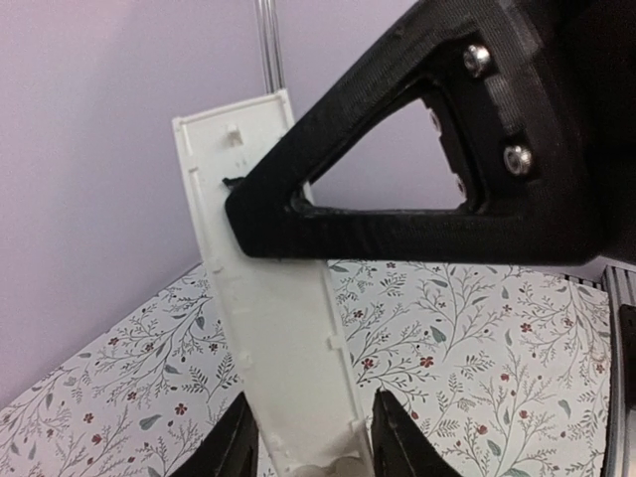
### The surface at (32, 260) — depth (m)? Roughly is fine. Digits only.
0.38

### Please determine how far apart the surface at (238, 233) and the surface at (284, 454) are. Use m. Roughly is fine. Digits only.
0.07

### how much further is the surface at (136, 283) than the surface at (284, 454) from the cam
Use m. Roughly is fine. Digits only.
0.46

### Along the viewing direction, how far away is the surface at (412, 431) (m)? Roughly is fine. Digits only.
0.07

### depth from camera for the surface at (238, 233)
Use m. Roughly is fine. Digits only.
0.08

